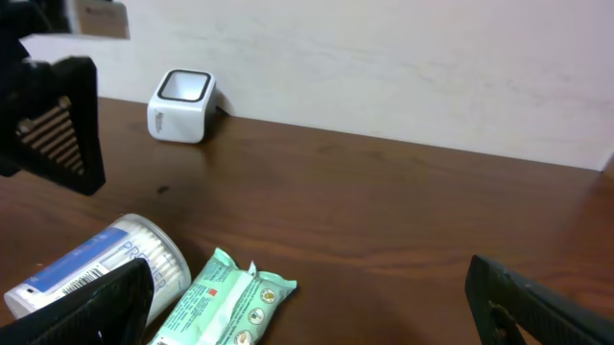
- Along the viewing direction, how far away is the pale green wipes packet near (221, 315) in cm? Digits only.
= 22.5
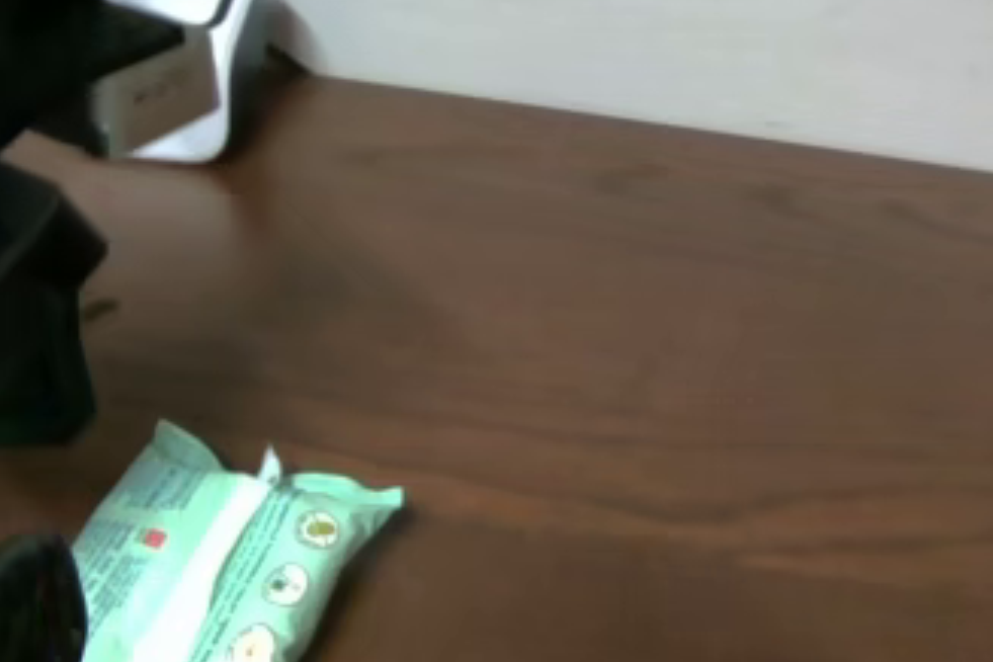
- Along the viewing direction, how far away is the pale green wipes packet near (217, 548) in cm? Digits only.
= 26.4
